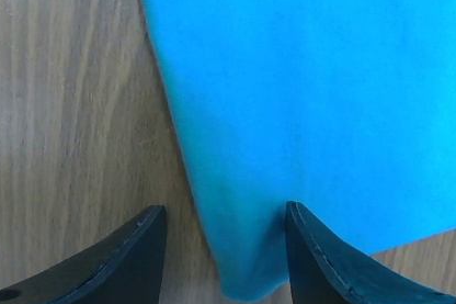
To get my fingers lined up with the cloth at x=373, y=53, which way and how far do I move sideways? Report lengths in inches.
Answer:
right by 2.1 inches
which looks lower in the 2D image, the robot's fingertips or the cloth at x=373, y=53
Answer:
the robot's fingertips
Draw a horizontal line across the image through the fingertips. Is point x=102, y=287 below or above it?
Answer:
below
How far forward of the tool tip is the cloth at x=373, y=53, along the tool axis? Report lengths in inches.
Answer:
1.7 inches
